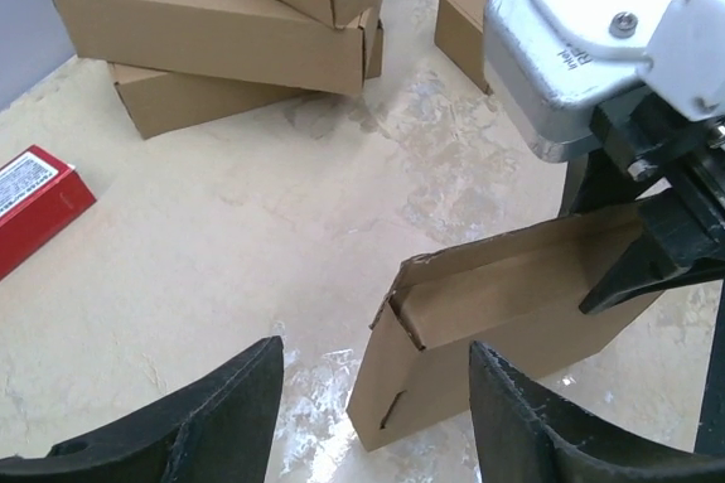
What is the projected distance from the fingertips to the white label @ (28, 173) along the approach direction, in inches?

About 9.6 inches.

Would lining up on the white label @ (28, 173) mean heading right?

nope

